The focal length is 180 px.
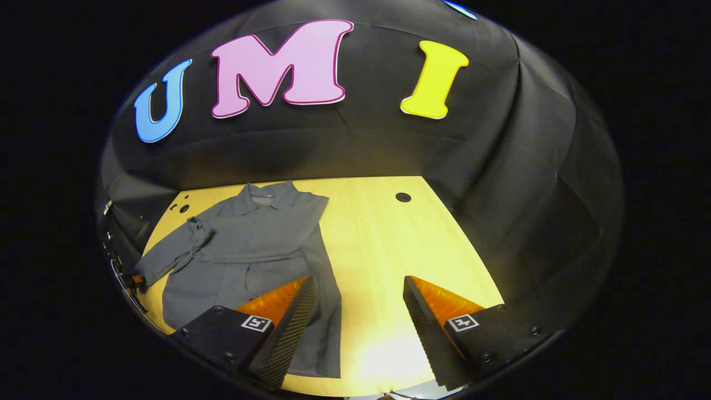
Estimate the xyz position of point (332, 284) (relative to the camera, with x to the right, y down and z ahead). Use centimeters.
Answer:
(-4.8, 17.9, 31.6)

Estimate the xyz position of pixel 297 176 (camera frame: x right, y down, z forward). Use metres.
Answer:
(-0.213, -0.115, 0.610)

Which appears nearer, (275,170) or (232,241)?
(232,241)

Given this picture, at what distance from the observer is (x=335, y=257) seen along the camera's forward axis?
0.379 m

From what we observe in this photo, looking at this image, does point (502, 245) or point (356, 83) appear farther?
point (502, 245)

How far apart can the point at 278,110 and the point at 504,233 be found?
83.3 centimetres

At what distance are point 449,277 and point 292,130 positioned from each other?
0.585 meters

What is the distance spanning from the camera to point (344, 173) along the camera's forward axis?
2.068ft

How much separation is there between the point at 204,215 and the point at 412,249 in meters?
0.678

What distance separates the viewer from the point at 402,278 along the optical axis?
33.7 cm

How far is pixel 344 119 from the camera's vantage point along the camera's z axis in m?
0.432

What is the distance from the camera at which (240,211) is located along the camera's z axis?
48.8 cm

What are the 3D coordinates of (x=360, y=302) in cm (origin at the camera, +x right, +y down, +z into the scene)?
(0.8, 21.1, 29.1)

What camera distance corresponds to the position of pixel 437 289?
10.8cm

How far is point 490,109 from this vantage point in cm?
38.1

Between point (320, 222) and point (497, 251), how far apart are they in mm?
630

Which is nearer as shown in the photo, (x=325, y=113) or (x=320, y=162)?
(x=325, y=113)

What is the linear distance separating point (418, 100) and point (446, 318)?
0.511m

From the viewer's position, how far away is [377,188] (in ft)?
1.976

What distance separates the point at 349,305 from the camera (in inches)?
11.21

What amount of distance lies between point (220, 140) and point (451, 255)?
755 millimetres
